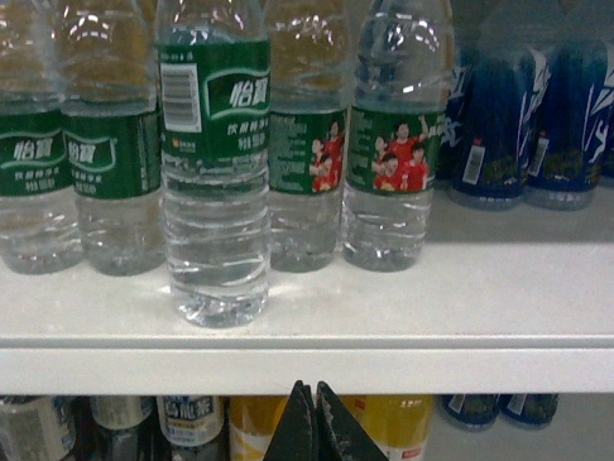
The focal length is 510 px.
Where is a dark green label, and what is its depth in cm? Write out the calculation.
Pixel: (113, 149)
Endpoints: (111, 116), (116, 199)
Span in pixels = sqrt((116 - 111)^2 + (199 - 116)^2) = 83 px
True span ≈ 5.3 cm
Distance from the camera = focal length * true span / span in pixels = 510 * 5.3 / 83 = 32.6 cm
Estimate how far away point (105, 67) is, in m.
0.306
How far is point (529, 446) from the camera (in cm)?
61.6
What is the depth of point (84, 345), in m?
0.303
